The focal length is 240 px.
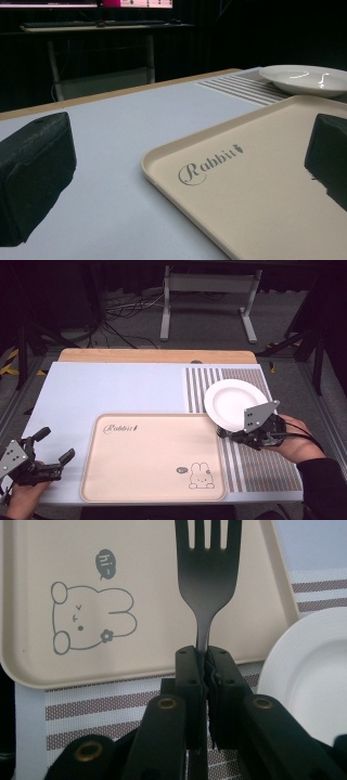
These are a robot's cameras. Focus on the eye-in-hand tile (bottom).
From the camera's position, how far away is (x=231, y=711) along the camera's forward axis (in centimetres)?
7.6

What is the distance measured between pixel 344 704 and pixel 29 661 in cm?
28.8

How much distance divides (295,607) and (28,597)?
0.825ft

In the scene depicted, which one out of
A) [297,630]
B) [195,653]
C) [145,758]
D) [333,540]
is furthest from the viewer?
[333,540]

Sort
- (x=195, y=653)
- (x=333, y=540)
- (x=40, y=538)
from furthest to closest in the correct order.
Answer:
(x=333, y=540) → (x=40, y=538) → (x=195, y=653)

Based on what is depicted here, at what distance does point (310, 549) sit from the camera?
0.898 ft

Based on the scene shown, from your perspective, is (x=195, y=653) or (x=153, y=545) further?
(x=153, y=545)

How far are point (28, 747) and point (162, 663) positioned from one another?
0.122 meters

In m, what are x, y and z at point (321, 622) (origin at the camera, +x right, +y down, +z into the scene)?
(0.135, -0.025, 0.210)

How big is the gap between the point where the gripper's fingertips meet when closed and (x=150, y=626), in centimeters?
11.5

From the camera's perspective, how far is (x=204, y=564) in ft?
0.349

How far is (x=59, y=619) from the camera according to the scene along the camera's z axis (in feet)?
0.684

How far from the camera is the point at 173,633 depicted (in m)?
0.221

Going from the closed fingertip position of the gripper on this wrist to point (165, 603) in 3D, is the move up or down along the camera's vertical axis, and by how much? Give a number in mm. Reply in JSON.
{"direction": "up", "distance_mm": 51}

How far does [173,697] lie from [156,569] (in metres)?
0.187

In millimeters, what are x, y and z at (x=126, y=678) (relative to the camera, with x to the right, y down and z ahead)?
(-40, 25, 205)

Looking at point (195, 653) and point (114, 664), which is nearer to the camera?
point (195, 653)

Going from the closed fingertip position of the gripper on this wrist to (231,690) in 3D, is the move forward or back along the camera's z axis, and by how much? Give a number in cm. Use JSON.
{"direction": "back", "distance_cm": 3.7}

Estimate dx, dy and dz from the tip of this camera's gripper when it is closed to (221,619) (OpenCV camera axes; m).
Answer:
(0.036, -0.037, 0.120)

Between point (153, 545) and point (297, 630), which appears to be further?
point (153, 545)

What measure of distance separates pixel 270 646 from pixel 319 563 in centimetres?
13.1

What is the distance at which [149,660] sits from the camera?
211mm

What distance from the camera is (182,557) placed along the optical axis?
0.106 m

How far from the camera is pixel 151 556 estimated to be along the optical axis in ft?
0.777

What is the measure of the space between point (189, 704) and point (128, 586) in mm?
175

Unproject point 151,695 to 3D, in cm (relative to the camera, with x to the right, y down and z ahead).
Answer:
(-1.9, 3.9, 20.5)

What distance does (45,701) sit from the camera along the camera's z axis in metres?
0.192
